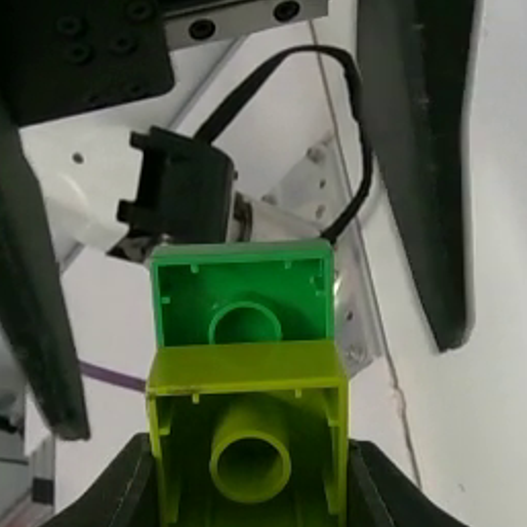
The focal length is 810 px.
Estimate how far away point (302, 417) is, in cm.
13.5
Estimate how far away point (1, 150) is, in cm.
14.7
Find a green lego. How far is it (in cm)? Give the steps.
Position in the image: (245, 292)
Endpoints: (156, 297), (330, 289)
Size in pixels = sqrt((330 - 156)**2 + (297 - 289)**2) = 174 px
Physical size ~ 3.0 cm
Distance = focal length * physical size / size in pixels = 810 * 3.0 / 174 = 14.0 cm
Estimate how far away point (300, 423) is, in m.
0.136
